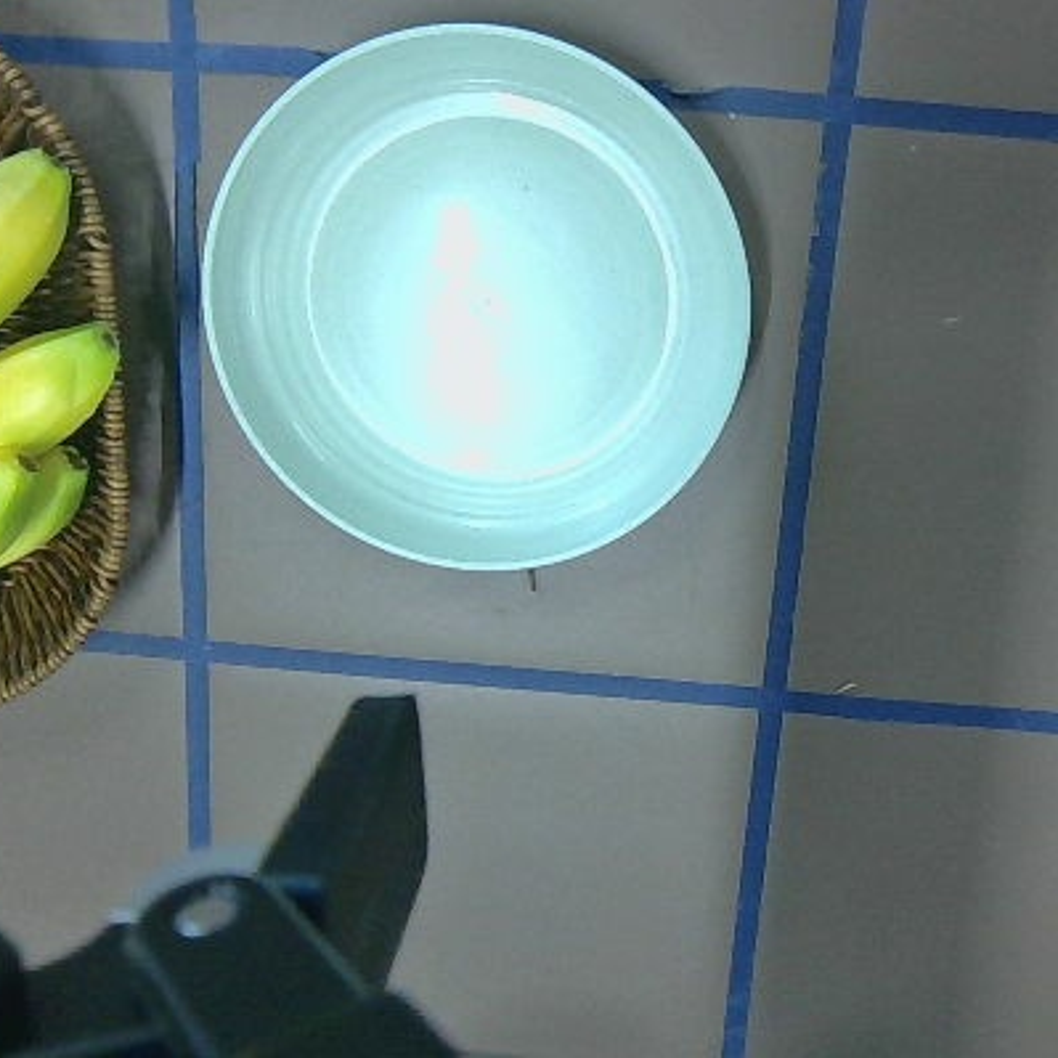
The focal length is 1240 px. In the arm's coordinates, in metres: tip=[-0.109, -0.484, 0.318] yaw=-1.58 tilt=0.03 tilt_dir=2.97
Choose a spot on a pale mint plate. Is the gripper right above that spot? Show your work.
Pale mint plate: at (478, 303)
Spot straight below the gripper: (756, 319)
Error right in the picture ≈ -0.103 m
Error up in the picture ≈ 0.009 m
Picture right, in the arm's axes = (cos(yaw), sin(yaw)) = (cos(-1.58), sin(-1.58)) = (-0.009, -1.000)
Picture up, in the arm's axes = (-sin(yaw), cos(yaw)) = (1.000, -0.009)
Move = error right × picture right + error up × picture up = -0.103 × (-0.009, -1.000) + 0.009 × (1.000, -0.009) = (0.010, 0.103) m
Goal = tip + move = (-0.109, -0.484) + (0.010, 0.103) = (-0.099, -0.381) m
Distance to move = √(0.010² + 0.103²) = 0.103 m
Lined up (within 0.02 m)? 0.103 ≥ 0.02, so no
